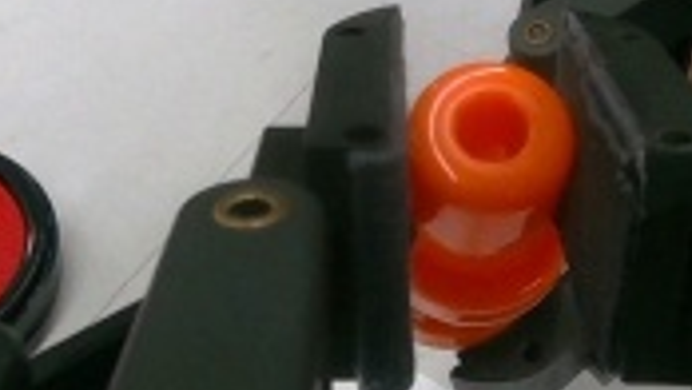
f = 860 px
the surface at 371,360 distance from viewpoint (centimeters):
8.7
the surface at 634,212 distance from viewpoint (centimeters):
8.1
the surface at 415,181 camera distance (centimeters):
9.7
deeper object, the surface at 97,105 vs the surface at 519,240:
surface at 97,105
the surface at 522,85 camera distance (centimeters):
9.8
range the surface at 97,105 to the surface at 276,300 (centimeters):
19.8
